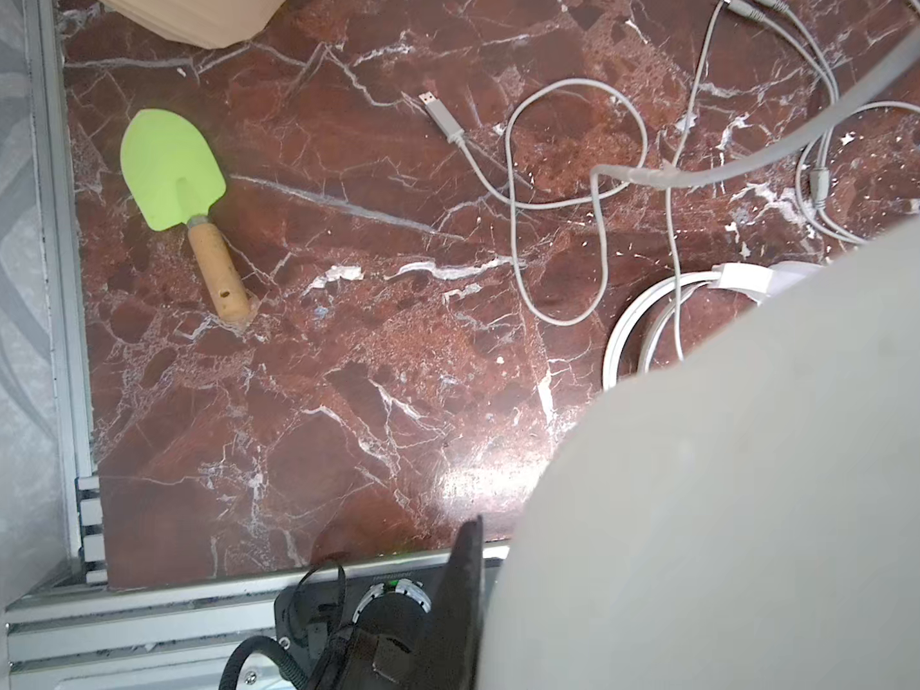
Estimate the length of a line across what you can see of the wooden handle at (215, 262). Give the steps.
Real span ≈ 8.8 cm
Endpoints: (200, 222), (239, 325)
Apparent span = sqrt((239 - 200)^2 + (325 - 222)^2) = 110 px
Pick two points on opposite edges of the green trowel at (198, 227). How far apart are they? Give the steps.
Real span ≈ 19.9 cm
Endpoints: (140, 110), (246, 322)
Apparent span = sqrt((246 - 140)^2 + (322 - 110)^2) = 237 px
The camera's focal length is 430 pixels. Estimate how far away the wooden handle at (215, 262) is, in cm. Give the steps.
Distance = focal length * real span / apparent span = 430 * 8.8 / 110 = 34.4 cm
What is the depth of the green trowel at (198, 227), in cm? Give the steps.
Distance = focal length * real span / apparent span = 430 * 19.9 / 237 = 36.1 cm
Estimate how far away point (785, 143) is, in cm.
40.7
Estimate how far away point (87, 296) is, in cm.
37.2
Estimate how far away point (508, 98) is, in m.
0.39
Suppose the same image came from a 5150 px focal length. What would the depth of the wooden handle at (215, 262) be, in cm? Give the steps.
Distance = focal length * real span / apparent span = 5150 * 8.8 / 110 = 412.0 cm
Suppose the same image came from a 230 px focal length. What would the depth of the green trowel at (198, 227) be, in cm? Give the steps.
Distance = focal length * real span / apparent span = 230 * 19.9 / 237 = 19.3 cm
